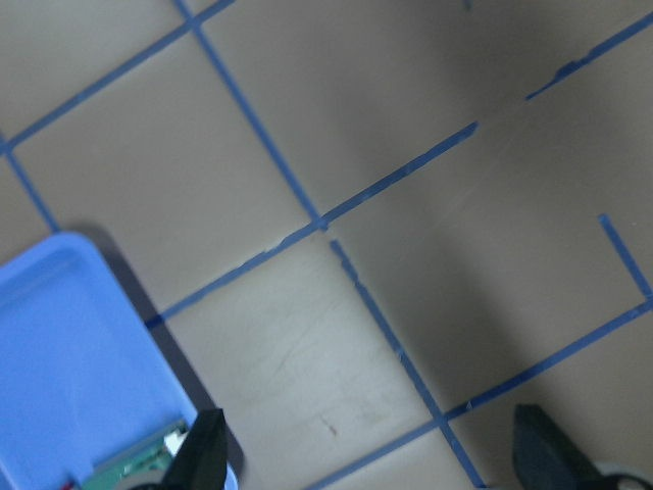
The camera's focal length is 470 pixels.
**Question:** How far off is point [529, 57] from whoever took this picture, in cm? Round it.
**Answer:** roughly 45 cm

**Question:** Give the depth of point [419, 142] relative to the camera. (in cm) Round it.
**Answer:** roughly 47 cm

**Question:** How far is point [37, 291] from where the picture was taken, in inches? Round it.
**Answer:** roughly 20 in

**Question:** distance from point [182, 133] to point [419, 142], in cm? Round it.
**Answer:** roughly 24 cm

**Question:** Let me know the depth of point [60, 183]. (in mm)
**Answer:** roughly 488 mm

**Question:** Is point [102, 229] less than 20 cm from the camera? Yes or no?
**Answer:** no

